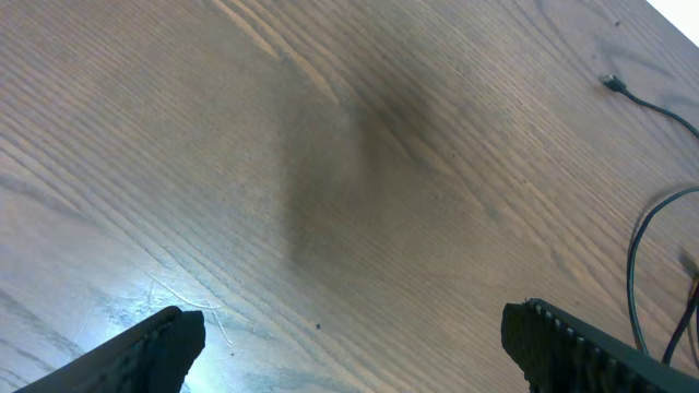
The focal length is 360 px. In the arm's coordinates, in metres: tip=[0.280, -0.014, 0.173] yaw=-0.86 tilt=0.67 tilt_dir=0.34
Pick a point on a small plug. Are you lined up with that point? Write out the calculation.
Small plug: pixel (609, 81)
Spot straight below the gripper: (284, 279)
Gap right in the picture ~ 0.336 m
Gap up in the picture ~ 0.205 m
Picture right, in the arm's axes = (cos(yaw), sin(yaw)) = (cos(-0.86), sin(-0.86)) = (0.652, -0.758)
Picture up, in the arm's axes = (-sin(yaw), cos(yaw)) = (0.758, 0.652)
Move = gap right * picture right + gap up * picture up = 0.336 * (0.652, -0.758) + 0.205 * (0.758, 0.652) = (0.374, -0.121) m
Goal = tip + move = (0.280, -0.014) + (0.374, -0.121) = (0.654, -0.135) m
Length of the move = sqrt(0.374**2 + (-0.121)**2) = 0.393 m
Lined up (within 0.02 m)? 0.393 >= 0.02, so no
